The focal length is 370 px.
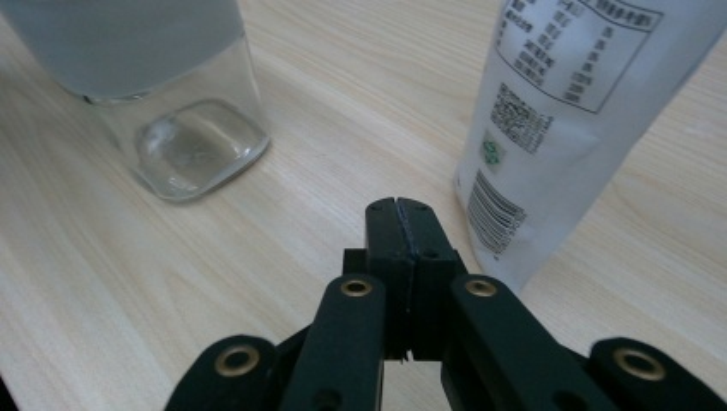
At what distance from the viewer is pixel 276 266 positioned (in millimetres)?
169

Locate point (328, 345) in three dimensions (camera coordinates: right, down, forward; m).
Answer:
(-0.005, 0.022, 0.057)

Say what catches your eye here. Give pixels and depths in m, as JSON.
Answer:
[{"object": "pouch", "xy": [566, 110], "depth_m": 0.102}]

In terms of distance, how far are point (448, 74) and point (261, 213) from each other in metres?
0.158

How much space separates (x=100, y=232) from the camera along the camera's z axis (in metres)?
0.178

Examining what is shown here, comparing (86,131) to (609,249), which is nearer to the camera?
(609,249)

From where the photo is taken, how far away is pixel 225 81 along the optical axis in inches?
7.14

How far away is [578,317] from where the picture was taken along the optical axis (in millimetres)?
157

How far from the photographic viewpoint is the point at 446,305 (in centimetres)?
7.6

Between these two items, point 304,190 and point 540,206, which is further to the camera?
point 304,190

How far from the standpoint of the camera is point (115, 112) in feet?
0.496

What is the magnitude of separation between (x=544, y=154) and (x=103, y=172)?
0.213 meters

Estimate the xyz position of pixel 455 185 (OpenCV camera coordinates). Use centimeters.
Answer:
(4.9, -1.0, 19.6)

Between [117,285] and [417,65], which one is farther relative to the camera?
[417,65]

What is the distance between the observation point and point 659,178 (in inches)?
7.88

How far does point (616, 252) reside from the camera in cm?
17.4

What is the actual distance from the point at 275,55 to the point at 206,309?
0.605ft

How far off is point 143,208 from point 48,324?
0.202ft
